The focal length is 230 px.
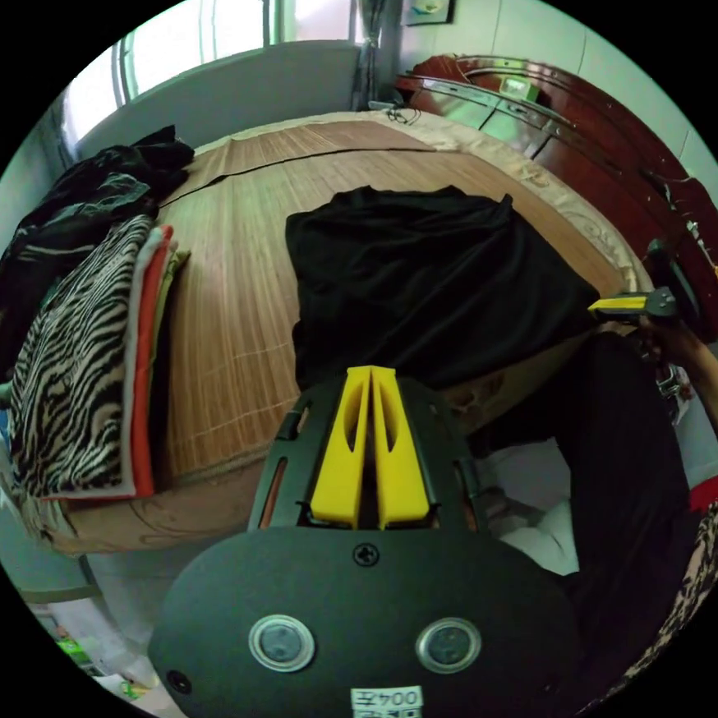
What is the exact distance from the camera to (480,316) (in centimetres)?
26.8

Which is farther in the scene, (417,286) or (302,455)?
(417,286)

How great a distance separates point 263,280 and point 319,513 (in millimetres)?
316

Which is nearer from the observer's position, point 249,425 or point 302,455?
point 302,455

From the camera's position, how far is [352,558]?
0.04m

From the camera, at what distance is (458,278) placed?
28.9 centimetres

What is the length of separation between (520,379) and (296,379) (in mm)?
296

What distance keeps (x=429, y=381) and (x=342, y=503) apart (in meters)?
0.19

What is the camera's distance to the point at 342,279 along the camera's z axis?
0.27m

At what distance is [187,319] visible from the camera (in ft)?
0.90

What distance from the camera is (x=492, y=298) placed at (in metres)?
0.28

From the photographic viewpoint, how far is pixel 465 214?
391 millimetres

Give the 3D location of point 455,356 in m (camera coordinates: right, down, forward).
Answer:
(0.107, -0.003, 0.243)

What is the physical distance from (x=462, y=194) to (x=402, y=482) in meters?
0.61

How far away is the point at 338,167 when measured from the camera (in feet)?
1.62

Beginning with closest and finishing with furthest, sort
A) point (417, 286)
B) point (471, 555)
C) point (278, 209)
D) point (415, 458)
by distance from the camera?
point (471, 555), point (415, 458), point (417, 286), point (278, 209)

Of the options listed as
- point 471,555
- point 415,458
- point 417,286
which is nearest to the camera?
point 471,555

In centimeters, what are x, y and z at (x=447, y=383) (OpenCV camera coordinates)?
(9.3, 2.5, 23.2)

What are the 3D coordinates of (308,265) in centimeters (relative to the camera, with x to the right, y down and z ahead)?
(-6.8, -12.6, 29.6)

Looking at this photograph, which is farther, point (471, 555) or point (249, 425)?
point (249, 425)

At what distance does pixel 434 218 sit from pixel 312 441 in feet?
1.43

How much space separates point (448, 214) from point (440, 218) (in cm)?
3.0

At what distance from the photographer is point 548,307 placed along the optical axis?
0.28m
